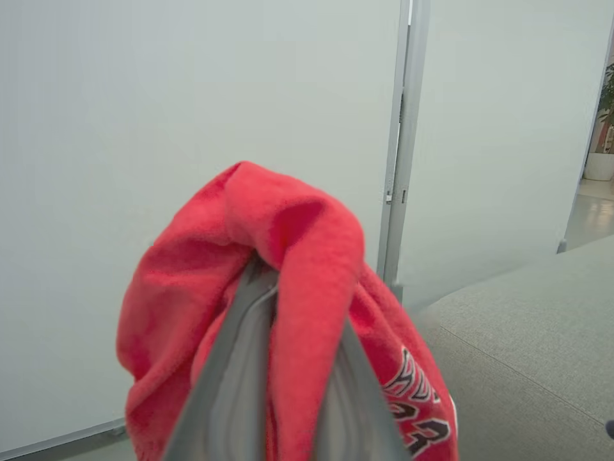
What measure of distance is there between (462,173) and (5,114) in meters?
1.02

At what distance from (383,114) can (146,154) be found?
523mm

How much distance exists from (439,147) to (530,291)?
41.1cm

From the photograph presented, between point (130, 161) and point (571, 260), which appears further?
point (571, 260)

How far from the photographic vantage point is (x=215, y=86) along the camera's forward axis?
506 mm

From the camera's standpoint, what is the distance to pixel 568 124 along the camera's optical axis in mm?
1142

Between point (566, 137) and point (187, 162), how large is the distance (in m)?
1.32

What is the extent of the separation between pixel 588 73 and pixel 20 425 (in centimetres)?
187.6

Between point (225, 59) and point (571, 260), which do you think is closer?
point (225, 59)

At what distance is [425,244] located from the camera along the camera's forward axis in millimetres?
934

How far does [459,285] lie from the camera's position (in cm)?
108.3

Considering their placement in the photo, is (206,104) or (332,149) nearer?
(206,104)

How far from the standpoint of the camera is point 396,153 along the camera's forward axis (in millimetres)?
795

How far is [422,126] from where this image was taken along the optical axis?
2.615 ft

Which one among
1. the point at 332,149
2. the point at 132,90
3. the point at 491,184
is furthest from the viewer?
the point at 491,184

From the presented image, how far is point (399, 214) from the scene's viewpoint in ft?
2.80

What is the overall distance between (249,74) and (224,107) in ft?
0.24

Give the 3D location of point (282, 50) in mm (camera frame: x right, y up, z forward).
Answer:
(-43, 323, 543)

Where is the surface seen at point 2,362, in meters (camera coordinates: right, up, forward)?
(-0.512, -0.226, 0.465)

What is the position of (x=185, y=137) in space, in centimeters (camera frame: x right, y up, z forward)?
(-20.7, 15.9, 51.0)

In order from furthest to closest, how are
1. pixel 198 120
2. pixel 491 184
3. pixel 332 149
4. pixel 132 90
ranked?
1. pixel 491 184
2. pixel 332 149
3. pixel 198 120
4. pixel 132 90

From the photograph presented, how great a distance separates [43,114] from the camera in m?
0.40

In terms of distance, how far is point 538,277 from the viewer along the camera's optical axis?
688mm
